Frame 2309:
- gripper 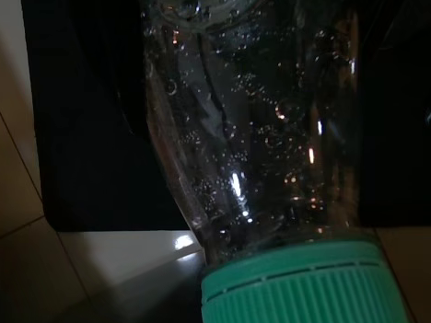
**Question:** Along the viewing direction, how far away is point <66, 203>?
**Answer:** approx. 76.1 cm

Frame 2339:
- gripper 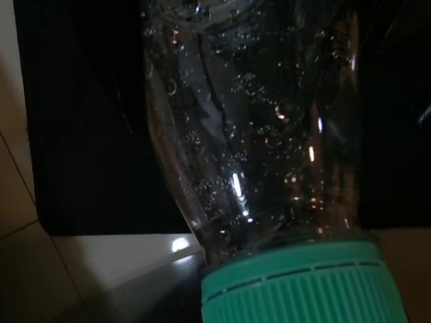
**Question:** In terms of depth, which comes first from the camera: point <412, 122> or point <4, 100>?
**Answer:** point <412, 122>

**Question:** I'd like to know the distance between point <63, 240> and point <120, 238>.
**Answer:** approx. 13.5 cm

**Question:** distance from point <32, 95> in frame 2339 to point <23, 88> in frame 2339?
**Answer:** approx. 2.8 cm

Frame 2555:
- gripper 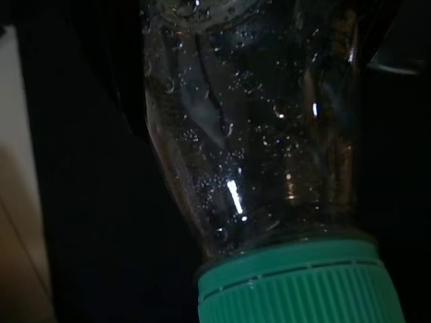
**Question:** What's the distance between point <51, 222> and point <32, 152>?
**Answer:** approx. 16.3 cm

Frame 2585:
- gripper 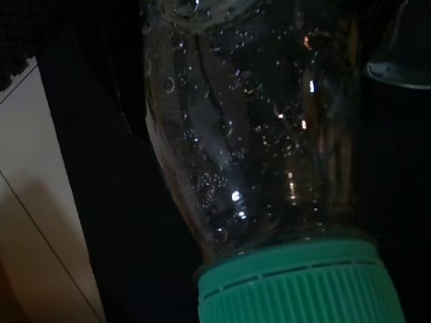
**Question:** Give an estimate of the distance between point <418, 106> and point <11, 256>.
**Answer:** approx. 89.3 cm

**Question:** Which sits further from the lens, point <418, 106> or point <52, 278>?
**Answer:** point <52, 278>

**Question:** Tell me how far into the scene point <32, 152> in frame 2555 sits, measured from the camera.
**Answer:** approx. 78.9 cm

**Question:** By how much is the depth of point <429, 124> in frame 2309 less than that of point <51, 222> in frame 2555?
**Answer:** 13.7 cm

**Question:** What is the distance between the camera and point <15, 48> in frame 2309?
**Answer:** approx. 76.9 cm

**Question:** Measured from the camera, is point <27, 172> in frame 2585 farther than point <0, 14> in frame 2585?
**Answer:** yes

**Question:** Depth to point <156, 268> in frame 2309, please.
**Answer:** approx. 73.1 cm

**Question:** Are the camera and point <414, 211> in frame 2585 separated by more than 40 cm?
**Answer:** yes

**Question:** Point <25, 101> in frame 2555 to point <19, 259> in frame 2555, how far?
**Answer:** approx. 36.3 cm

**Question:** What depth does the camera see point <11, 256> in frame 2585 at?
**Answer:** approx. 81.5 cm

